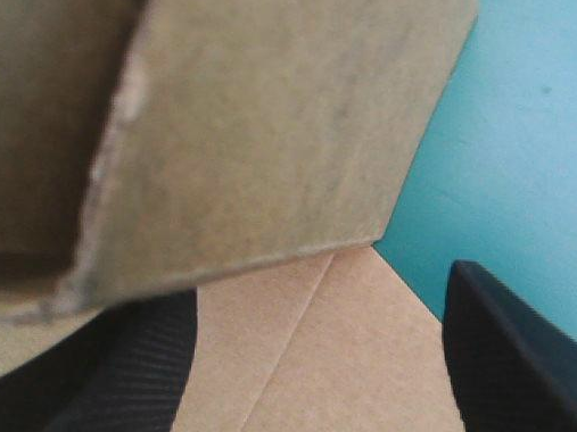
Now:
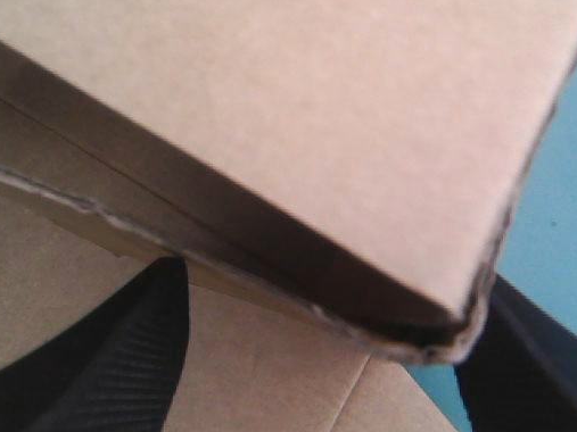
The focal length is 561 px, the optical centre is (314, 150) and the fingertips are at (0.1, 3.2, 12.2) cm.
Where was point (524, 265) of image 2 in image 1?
[512, 144]
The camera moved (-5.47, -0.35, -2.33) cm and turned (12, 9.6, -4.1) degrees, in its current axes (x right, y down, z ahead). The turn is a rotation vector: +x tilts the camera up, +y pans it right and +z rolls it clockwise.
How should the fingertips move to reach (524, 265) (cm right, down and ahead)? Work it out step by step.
Match in image 1: (512, 144)
Lens distortion: small
Without the rotation = (512, 144) rotated by (-12, -9.6, 4.1) degrees = (410, 272)
Parallax in x = 410 - 524 = -114 px
Pixels from centre = 410 - 314 = 96 px
Depth = (focal length * move right - pixels from centre * move ahead) / parallax = (561 * (-5.47) - 96 * (-2.33)) / (-114) = (-3068.67 - (-223.68)) / (-114) = -2844.99 / (-114) = 25.0 cm
Right of the camera = (x - centre x) * depth / focal length = (524 - 314) * 25.0 / 561 = 9.4 cm
Down from the camera = (y - centre y) * depth / focal length = (265 - 150) * 25.0 / 561 = 5.1 cm
Offset = (right, down, depth) - fingertips = (9.4, 5.1, 25.0) - (0.1, 3.2, 12.2) = (9.3, 1.9, 12.8) cm
Between the fingers? no
